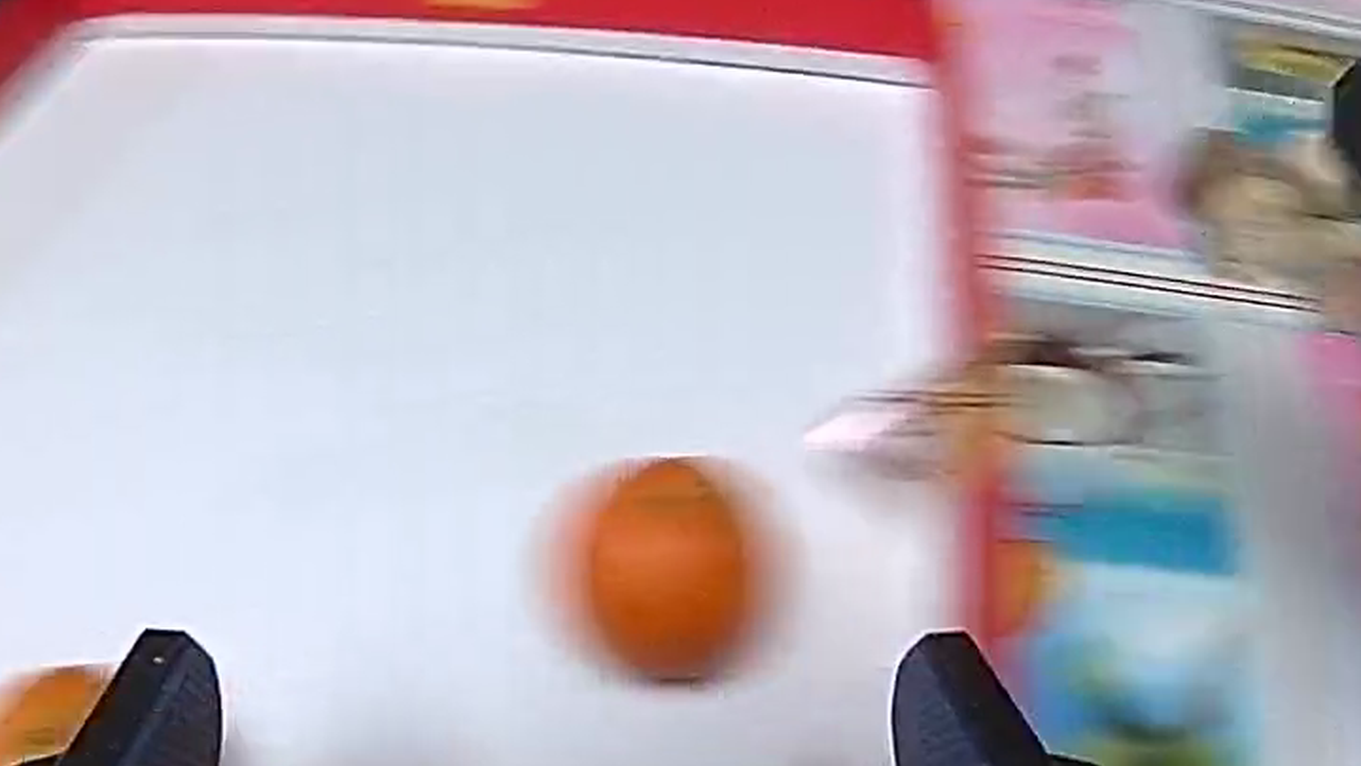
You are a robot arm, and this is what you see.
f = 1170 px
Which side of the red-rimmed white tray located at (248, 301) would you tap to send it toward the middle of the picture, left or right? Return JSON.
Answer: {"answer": "left"}
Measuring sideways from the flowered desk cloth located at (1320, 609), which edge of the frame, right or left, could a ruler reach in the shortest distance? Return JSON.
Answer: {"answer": "right"}
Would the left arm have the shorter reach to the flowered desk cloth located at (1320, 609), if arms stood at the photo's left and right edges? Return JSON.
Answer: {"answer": "no"}
